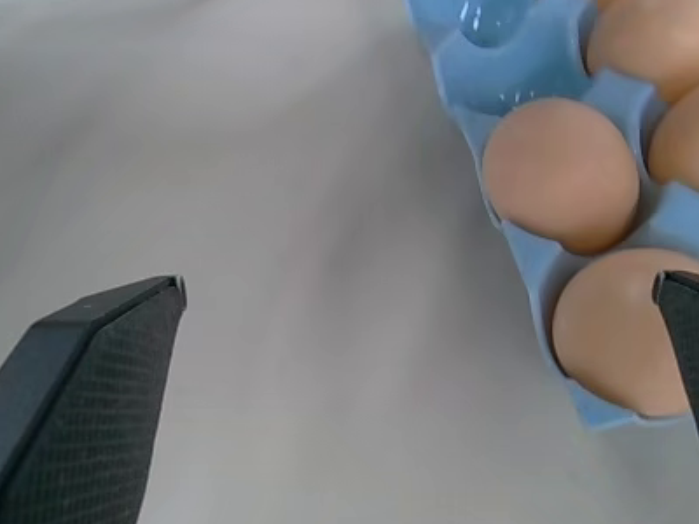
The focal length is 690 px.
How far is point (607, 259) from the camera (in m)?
0.163
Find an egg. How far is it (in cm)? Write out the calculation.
Location: (560, 170)
Edge pixels: (489, 137), (637, 205)
Size in the image = sqrt((637 - 489)^2 + (205 - 137)^2) = 163 px
True size ≈ 4.2 cm
Distance from the camera = focal length * true size / size in the image = 690 * 4.2 / 163 = 17.8 cm
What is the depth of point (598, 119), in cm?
17.9
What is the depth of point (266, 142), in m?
0.251
